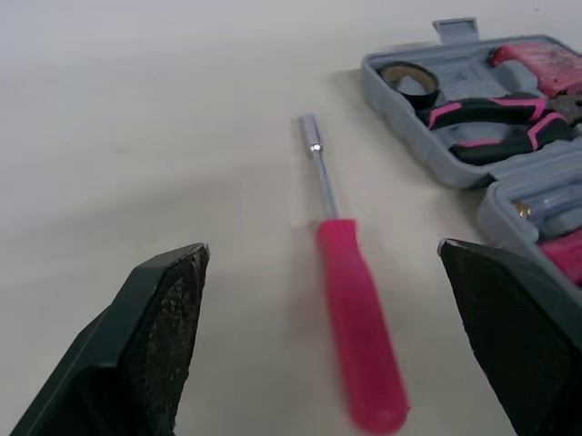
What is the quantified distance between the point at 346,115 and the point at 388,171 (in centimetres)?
5.0

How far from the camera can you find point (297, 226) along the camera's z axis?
0.557 feet

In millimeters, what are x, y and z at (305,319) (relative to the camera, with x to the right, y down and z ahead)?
(5, 40, 141)

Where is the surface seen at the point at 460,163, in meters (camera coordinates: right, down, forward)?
(0.090, -0.030, 0.191)

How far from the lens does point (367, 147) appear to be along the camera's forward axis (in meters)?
0.209

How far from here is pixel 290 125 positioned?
21.4 centimetres

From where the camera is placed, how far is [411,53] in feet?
0.858

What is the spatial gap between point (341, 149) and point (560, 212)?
122mm

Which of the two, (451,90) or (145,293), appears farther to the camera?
(451,90)

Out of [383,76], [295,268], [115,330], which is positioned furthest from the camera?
[383,76]

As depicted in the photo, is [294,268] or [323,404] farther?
[294,268]

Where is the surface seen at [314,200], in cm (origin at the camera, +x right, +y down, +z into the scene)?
(1.1, -1.0, 18.1)

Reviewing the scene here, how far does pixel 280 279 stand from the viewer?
0.151 meters

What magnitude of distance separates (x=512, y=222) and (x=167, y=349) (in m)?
0.169

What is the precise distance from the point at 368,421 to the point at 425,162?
0.469 feet

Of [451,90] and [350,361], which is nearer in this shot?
[350,361]

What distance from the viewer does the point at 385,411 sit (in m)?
0.115

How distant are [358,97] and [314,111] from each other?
0.118 feet

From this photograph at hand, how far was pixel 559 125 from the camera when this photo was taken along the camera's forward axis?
0.736 feet

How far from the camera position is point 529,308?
0.065 metres

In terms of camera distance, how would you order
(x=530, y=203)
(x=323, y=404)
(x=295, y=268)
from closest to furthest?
(x=323, y=404)
(x=295, y=268)
(x=530, y=203)

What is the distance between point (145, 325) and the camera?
0.061m

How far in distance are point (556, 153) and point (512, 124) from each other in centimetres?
3.4
